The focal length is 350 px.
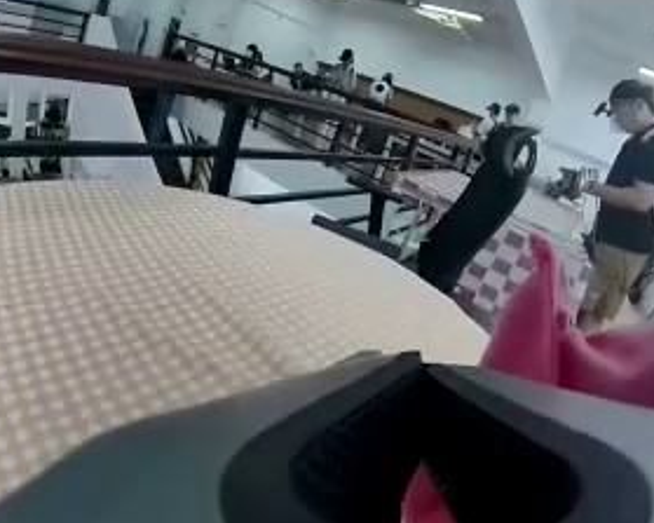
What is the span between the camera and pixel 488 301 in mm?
1546

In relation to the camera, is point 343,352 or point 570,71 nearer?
point 343,352

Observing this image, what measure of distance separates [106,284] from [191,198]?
13.53 inches

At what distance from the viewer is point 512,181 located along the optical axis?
0.914 metres

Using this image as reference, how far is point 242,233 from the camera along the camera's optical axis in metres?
0.708

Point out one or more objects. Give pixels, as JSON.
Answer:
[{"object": "cloth", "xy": [594, 348]}, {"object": "person", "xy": [629, 207]}]

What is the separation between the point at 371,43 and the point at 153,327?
7.902 m

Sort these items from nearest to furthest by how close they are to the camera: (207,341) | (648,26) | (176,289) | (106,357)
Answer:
(106,357)
(207,341)
(176,289)
(648,26)

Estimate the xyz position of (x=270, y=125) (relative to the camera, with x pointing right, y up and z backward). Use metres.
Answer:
(-0.873, 1.930, -4.949)

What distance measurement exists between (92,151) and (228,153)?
41.0 cm

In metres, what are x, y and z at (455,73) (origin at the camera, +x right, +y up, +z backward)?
(2.488, 3.753, -6.063)

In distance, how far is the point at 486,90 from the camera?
5.888 meters

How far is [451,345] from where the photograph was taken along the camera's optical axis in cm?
56.8

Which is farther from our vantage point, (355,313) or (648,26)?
(648,26)

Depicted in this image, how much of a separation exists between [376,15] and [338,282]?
25.874ft

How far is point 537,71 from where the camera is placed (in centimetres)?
375.6

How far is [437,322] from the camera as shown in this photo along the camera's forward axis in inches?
24.41

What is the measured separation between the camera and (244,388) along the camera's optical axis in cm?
39.9
